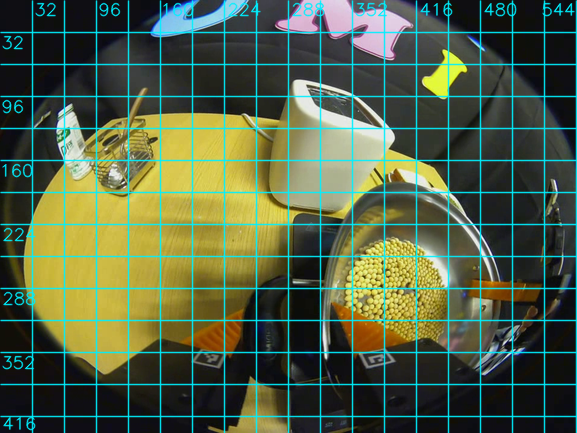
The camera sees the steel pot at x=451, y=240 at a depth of 19.8 centimetres.
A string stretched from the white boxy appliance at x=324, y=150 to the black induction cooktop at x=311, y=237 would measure 11.0 centimetres.
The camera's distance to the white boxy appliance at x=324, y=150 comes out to 18.9 centimetres.
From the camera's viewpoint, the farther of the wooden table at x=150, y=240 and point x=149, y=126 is point x=149, y=126.
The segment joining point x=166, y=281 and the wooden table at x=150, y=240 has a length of 6.8 centimetres.
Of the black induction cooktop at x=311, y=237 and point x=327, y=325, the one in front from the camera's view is point x=327, y=325.
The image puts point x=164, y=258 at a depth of 20.1 centimetres.
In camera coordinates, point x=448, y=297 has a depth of 18.0 centimetres.
